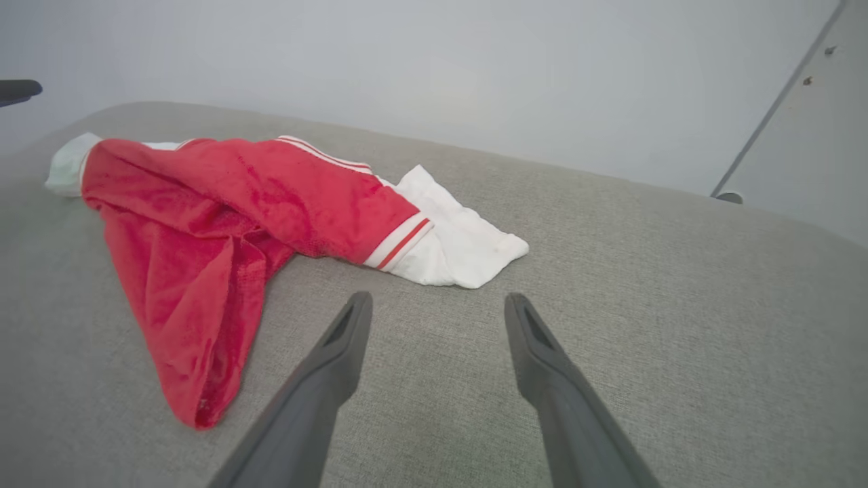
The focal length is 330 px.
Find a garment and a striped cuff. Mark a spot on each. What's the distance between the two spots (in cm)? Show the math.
Garment: at (212, 205), depth ≈ 26.1 cm
Striped cuff: at (411, 231), depth ≈ 23.7 cm
Difference in the image plane ≈ 16.0 cm
Depth difference = 26.1 - 23.7 = 2.4 cm
Straight-line distance = √(difference in the image plane² + depth difference²) = √(16.0² + 2.4²) = 16.2 cm
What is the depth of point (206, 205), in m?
0.259
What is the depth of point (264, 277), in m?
0.231
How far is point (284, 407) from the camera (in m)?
0.067
